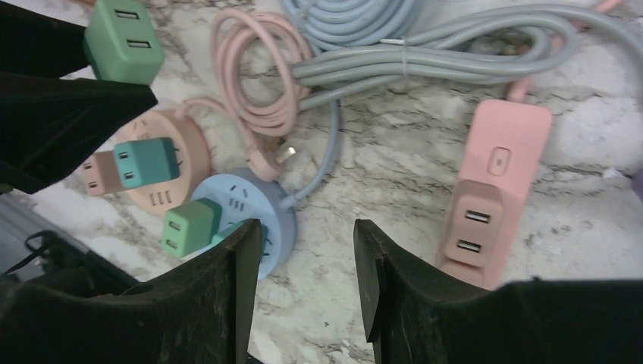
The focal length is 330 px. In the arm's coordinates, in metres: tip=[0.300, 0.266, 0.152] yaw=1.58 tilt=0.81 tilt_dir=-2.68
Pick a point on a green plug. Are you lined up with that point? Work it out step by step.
Green plug: pixel (189, 226)
Where the gripper would land if lowered vertically: (382, 181)
Gap right in the picture ≈ -0.143 m
Gap up in the picture ≈ -0.037 m
Picture right, in the arm's axes = (cos(yaw), sin(yaw)) = (cos(1.58), sin(1.58)) = (-0.009, 1.000)
Picture up, in the arm's axes = (-sin(yaw), cos(yaw)) = (-1.000, -0.009)
Move = gap right × picture right + gap up × picture up = -0.143 × (-0.009, 1.000) + (-0.037) × (-1.000, -0.009) = (0.038, -0.143) m
Target = tip + move = (0.300, 0.266) + (0.038, -0.143) = (0.338, 0.123) m
Length of the move = √(0.038² + (-0.143)²) = 0.148 m
Lined up (within 0.02 m)? 0.148 ≥ 0.02, so no
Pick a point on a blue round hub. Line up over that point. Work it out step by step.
Blue round hub: pixel (261, 208)
Where the gripper would land if lowered vertically: (382, 181)
Gap right in the picture ≈ -0.100 m
Gap up in the picture ≈ -0.027 m
Picture right, in the arm's axes = (cos(yaw), sin(yaw)) = (cos(1.58), sin(1.58)) = (-0.009, 1.000)
Picture up, in the arm's axes = (-sin(yaw), cos(yaw)) = (-1.000, -0.009)
Move = gap right × picture right + gap up × picture up = -0.100 × (-0.009, 1.000) + (-0.027) × (-1.000, -0.009) = (0.028, -0.100) m
Target = tip + move = (0.300, 0.266) + (0.028, -0.100) = (0.328, 0.166) m
Length of the move = √(0.028² + (-0.100)²) = 0.104 m
Lined up before the move (within 0.02 m)? 0.104 ≥ 0.02, so no
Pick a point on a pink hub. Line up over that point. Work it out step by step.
Pink hub: pixel (178, 133)
Where the gripper would land if lowered vertically: (382, 181)
Gap right in the picture ≈ -0.191 m
Gap up in the picture ≈ 0.040 m
Picture right, in the arm's axes = (cos(yaw), sin(yaw)) = (cos(1.58), sin(1.58)) = (-0.009, 1.000)
Picture up, in the arm's axes = (-sin(yaw), cos(yaw)) = (-1.000, -0.009)
Move = gap right × picture right + gap up × picture up = -0.191 × (-0.009, 1.000) + 0.040 × (-1.000, -0.009) = (-0.038, -0.191) m
Target = tip + move = (0.300, 0.266) + (-0.038, -0.191) = (0.262, 0.075) m
Length of the move = √((-0.038)² + (-0.191)²) = 0.195 m
Lined up before the move (within 0.02 m)? 0.195 ≥ 0.02, so no
